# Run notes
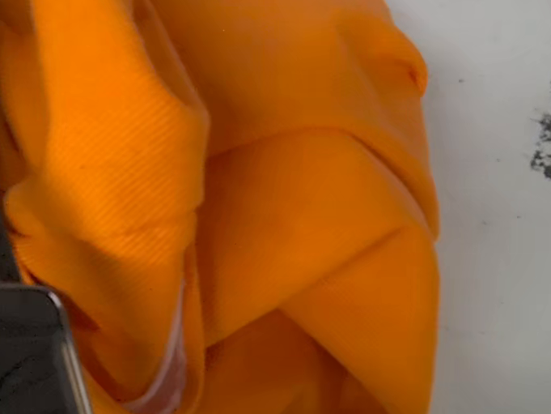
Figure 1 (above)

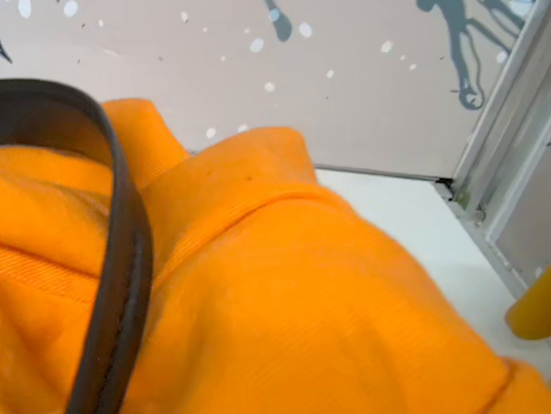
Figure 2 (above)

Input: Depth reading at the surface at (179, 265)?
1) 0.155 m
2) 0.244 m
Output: 1
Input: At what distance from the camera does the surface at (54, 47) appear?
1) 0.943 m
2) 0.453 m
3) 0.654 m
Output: 2
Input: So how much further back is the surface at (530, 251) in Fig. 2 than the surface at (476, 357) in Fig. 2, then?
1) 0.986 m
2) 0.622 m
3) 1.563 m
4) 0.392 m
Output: 4
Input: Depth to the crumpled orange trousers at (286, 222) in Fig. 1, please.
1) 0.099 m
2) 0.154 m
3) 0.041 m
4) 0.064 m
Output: 2
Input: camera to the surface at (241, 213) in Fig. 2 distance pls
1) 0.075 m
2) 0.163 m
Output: 2
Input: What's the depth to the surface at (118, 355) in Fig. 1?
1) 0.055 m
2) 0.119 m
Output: 2
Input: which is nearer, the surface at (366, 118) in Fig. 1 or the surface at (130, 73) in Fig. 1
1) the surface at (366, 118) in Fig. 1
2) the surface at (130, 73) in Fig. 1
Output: 2
